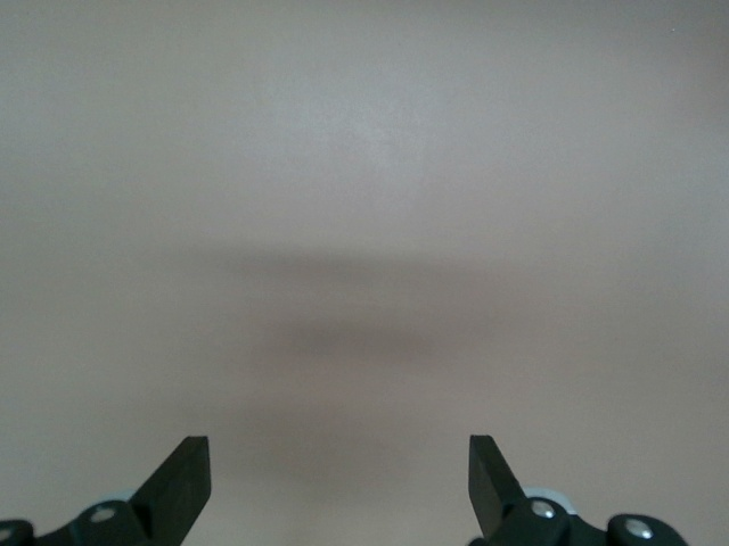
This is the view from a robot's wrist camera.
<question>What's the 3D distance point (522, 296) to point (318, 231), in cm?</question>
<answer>25.0</answer>
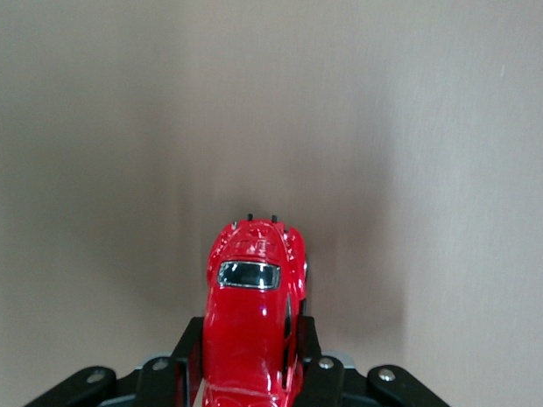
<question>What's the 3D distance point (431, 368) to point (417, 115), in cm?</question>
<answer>11.5</answer>
